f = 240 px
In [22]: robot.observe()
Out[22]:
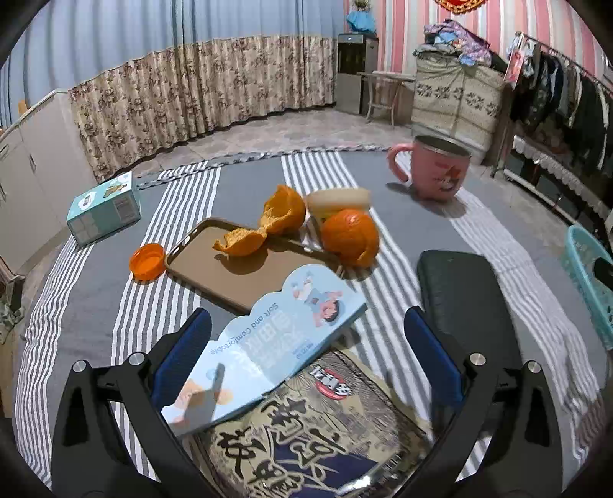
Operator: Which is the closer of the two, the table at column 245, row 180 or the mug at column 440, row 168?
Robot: The mug
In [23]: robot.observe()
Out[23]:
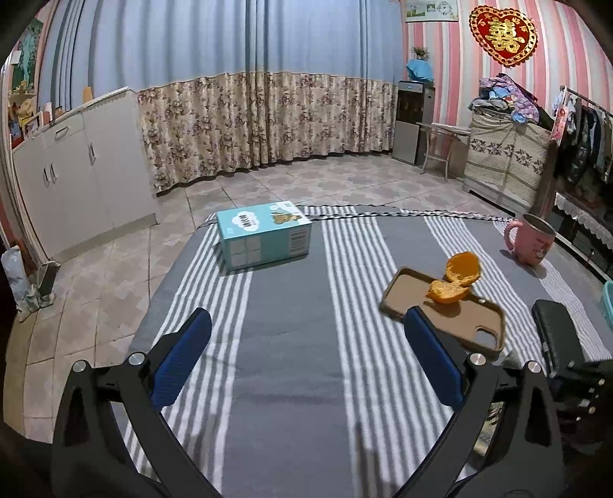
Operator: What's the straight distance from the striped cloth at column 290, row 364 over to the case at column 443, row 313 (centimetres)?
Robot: 16.2cm
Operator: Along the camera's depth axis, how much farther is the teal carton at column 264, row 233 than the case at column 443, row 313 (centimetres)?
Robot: 5.2cm
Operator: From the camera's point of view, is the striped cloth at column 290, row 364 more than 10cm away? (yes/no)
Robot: Yes
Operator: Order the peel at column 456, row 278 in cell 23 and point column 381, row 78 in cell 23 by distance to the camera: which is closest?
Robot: The peel at column 456, row 278 in cell 23
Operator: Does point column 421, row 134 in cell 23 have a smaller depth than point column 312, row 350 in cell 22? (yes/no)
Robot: No
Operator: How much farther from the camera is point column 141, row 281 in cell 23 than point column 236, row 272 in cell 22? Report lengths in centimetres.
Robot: 72.3cm
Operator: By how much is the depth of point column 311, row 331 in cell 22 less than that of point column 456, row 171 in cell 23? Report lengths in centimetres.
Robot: 201.8cm
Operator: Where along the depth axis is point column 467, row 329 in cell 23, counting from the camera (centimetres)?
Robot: 19.0cm
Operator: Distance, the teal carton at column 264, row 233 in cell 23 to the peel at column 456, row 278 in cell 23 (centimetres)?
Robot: 23.1cm
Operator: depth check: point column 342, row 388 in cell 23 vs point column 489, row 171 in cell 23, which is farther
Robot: Point column 489, row 171 in cell 23
